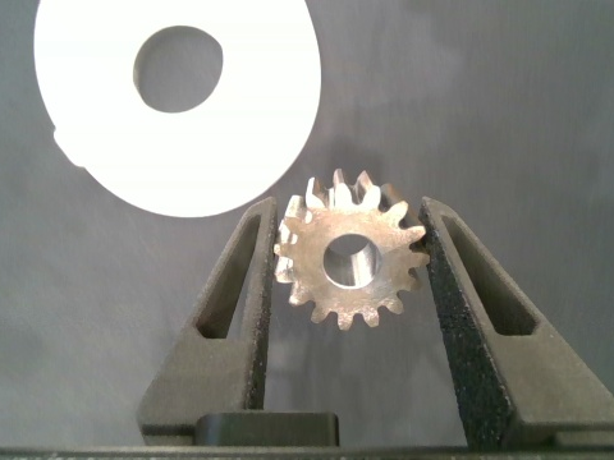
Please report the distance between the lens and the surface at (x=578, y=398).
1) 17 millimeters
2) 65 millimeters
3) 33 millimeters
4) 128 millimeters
2) 65 millimeters
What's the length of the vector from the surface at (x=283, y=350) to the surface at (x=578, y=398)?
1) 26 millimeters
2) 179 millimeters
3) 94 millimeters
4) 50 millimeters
2) 179 millimeters
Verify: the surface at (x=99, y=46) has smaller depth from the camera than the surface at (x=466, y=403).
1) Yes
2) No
2) No
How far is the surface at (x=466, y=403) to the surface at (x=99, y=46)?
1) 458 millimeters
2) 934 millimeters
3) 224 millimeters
3) 224 millimeters
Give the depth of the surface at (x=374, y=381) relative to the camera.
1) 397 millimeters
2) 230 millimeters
2) 230 millimeters
